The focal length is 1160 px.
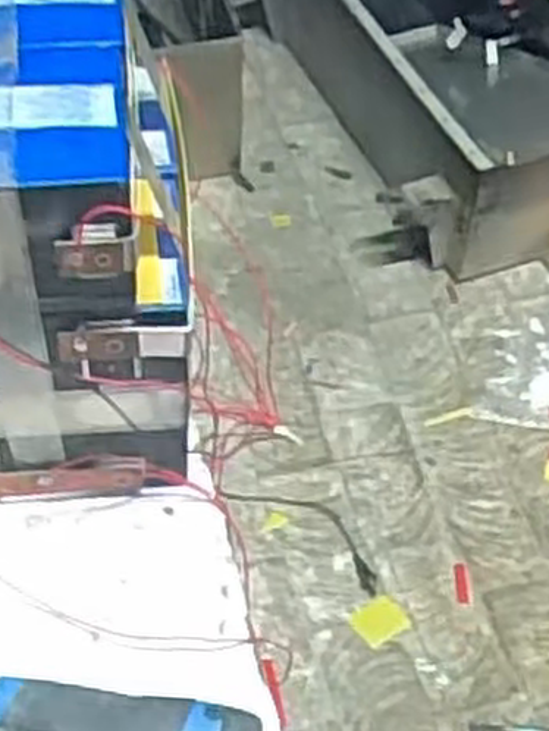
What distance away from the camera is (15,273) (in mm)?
538

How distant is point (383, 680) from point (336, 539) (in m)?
0.21

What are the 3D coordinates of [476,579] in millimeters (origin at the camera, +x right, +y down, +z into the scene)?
(257, 274, 1494)

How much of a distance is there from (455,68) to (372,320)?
505mm

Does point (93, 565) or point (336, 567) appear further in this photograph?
point (336, 567)

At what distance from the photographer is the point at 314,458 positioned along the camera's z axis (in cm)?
160.1

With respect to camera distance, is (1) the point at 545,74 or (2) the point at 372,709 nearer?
(2) the point at 372,709

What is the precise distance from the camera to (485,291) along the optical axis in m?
1.81

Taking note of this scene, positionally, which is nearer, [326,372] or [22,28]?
[22,28]

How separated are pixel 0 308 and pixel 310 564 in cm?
100.0

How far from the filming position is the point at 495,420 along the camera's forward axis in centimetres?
164.5

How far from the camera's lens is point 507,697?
4.508 feet

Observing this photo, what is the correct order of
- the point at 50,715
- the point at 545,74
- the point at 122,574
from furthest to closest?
the point at 545,74
the point at 122,574
the point at 50,715

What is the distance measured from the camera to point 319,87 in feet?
7.29

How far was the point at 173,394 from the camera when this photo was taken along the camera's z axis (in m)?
0.61

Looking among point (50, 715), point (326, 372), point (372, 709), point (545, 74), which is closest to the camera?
point (50, 715)

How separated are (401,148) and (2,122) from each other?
5.221 ft

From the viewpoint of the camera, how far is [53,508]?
2.183 feet

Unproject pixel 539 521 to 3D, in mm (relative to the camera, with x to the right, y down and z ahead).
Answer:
(346, 207, 1546)

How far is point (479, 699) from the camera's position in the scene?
1374 mm

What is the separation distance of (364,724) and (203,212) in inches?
35.13

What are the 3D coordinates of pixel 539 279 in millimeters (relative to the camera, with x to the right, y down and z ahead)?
(395, -126, 1801)

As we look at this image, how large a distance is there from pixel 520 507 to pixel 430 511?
0.12m
